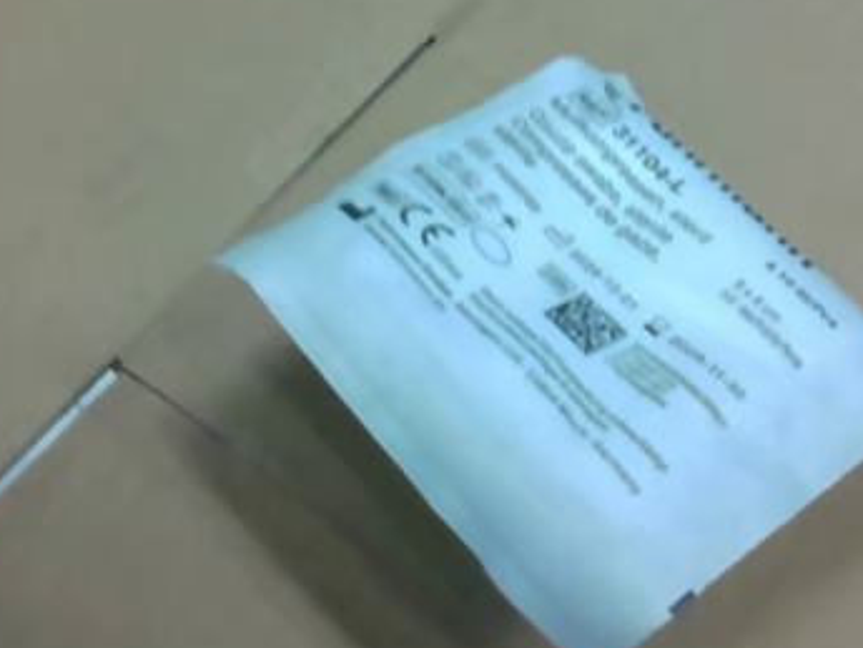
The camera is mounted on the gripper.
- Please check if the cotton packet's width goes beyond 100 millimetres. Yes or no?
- No.
